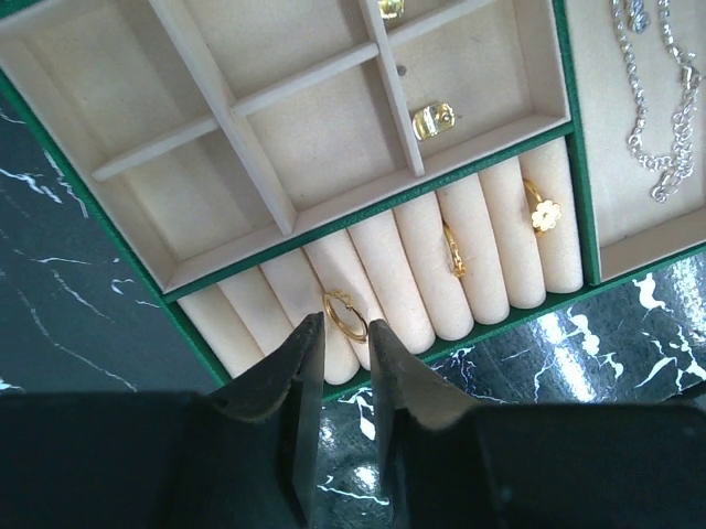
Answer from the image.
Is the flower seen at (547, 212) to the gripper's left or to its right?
Right, I think.
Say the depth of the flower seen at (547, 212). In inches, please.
That's 5.7 inches.
